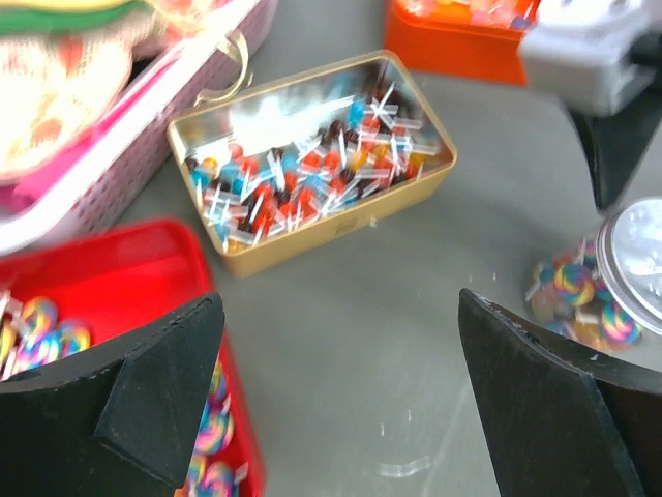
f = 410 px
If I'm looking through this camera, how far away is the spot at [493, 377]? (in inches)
4.5 in
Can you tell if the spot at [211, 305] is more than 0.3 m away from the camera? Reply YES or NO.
NO
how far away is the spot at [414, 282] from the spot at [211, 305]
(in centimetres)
20.8 cm
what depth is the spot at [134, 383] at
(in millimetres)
87 mm
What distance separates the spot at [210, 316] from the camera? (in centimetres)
13.6 cm
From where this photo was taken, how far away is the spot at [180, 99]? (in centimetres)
27.6 cm
